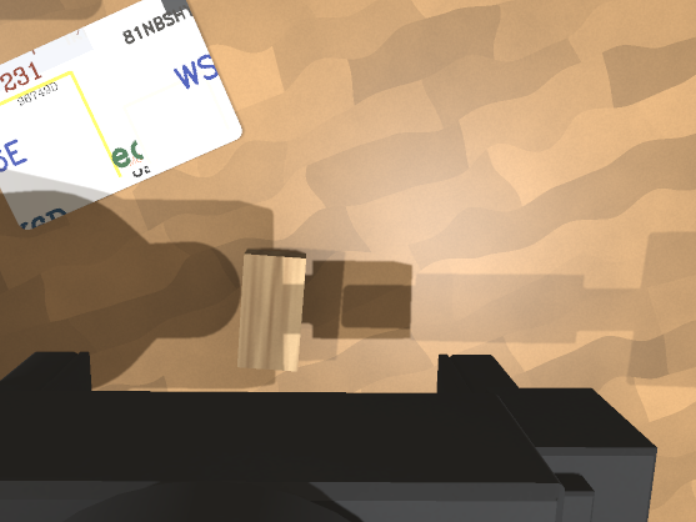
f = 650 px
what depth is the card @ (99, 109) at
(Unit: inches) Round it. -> 9
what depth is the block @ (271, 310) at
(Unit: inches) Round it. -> 9
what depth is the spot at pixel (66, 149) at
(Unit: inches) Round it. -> 9
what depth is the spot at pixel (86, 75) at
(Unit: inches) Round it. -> 9
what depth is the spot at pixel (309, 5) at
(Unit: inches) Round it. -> 9
